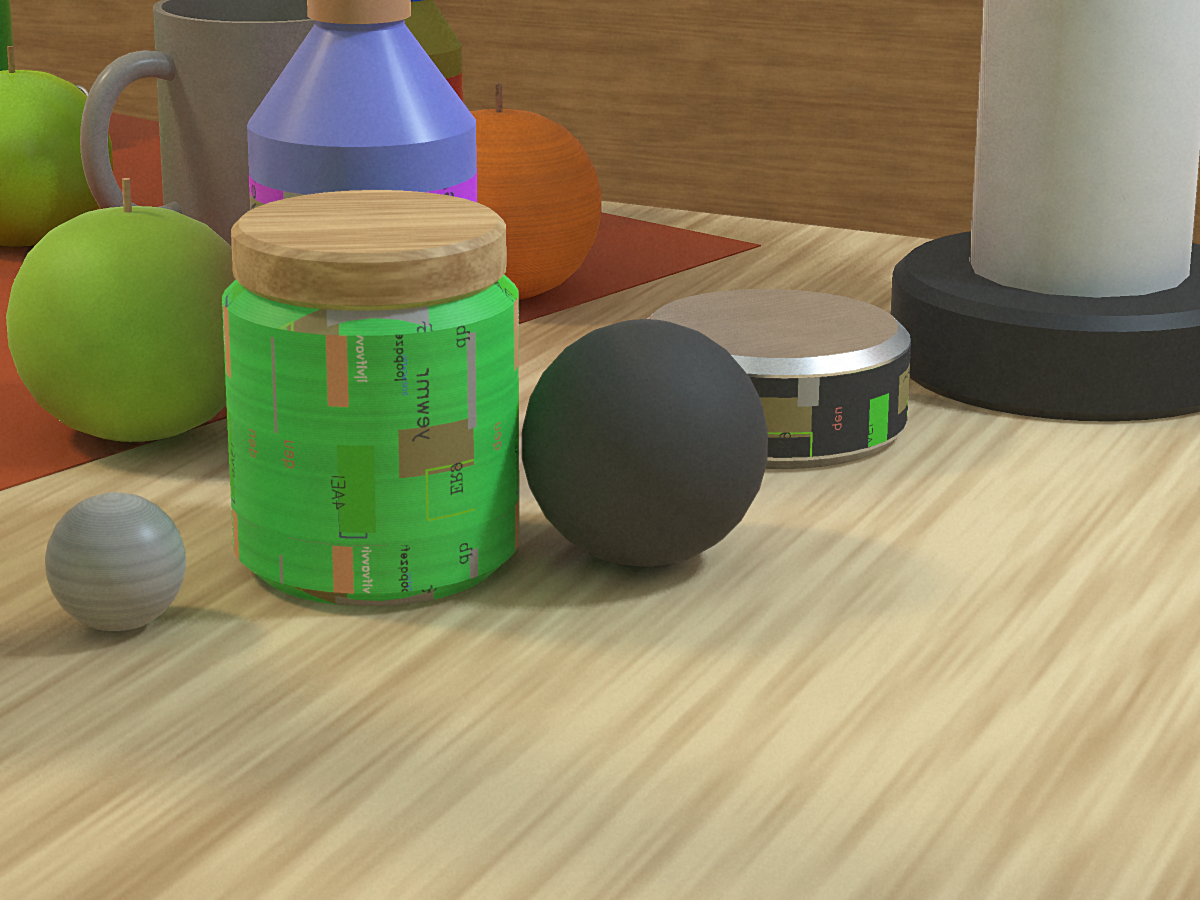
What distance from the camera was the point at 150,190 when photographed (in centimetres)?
110.8

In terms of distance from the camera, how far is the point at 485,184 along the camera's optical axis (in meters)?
0.905

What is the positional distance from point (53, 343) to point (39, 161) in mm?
242

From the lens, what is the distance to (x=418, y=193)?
699mm

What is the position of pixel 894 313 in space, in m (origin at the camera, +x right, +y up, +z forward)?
(0.099, 0.046, 0.862)

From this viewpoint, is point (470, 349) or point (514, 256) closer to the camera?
point (470, 349)

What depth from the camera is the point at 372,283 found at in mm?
639

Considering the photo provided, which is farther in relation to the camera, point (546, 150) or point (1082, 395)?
point (546, 150)

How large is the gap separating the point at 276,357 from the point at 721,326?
0.188 meters

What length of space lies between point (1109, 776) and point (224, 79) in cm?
48.3

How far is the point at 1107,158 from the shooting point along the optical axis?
0.812 m

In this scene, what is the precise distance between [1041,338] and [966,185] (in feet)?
9.764

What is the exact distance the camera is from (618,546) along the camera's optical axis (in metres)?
0.675

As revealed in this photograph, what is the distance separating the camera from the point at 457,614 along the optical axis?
0.666 metres

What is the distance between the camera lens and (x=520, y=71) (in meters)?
3.920

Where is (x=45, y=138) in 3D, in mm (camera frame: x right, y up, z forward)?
(-212, 119, 980)

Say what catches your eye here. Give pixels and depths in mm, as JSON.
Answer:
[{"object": "jar", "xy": [372, 396], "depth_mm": 645}, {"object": "can", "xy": [811, 368], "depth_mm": 761}]

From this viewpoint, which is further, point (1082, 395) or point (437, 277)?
point (1082, 395)
